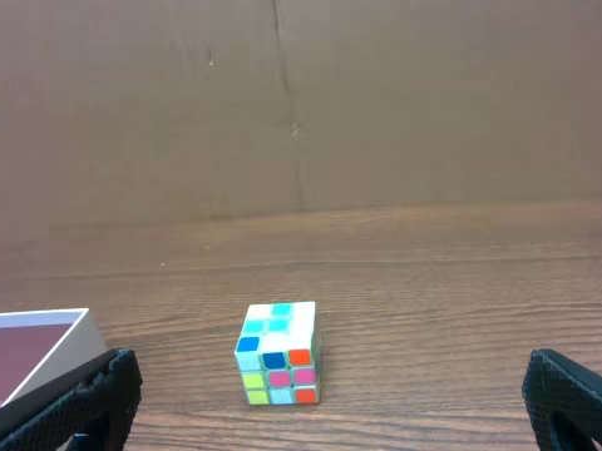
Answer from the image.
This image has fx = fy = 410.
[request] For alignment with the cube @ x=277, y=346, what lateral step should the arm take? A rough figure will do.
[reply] Left: 4cm.
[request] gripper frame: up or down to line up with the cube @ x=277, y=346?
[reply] Down.
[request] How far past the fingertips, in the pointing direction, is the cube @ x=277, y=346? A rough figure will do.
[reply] 16cm.
